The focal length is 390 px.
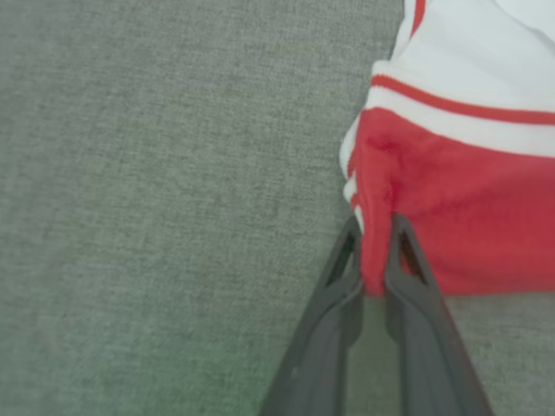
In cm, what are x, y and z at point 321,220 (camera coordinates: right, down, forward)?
(1.3, 0.3, 11.3)

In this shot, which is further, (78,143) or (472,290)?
(78,143)

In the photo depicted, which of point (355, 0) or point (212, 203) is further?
point (355, 0)

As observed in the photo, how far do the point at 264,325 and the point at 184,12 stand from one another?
0.365 ft

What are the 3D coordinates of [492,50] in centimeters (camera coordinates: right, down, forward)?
(7.6, -5.7, 12.6)

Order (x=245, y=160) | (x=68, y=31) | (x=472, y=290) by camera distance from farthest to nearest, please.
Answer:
(x=68, y=31), (x=245, y=160), (x=472, y=290)

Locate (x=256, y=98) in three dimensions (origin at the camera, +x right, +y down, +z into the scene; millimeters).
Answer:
(-6, -35, 130)

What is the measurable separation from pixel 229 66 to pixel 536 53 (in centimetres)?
10.9

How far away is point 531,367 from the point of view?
92mm

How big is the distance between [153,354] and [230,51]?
97 mm

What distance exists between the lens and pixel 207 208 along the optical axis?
0.12 metres

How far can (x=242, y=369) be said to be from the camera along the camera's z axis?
0.334 feet

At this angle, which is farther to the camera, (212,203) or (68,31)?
(68,31)

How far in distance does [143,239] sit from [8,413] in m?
0.05

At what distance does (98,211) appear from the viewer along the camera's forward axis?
0.12m

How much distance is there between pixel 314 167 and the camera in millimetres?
119

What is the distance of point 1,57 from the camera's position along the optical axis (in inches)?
5.71

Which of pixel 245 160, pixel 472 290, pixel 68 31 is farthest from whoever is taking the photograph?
pixel 68 31

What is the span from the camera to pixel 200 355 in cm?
10.4

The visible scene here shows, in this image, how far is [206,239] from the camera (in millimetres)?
115

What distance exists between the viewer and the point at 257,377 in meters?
0.10

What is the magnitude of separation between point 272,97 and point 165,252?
0.06 m

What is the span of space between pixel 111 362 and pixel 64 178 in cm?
5.4
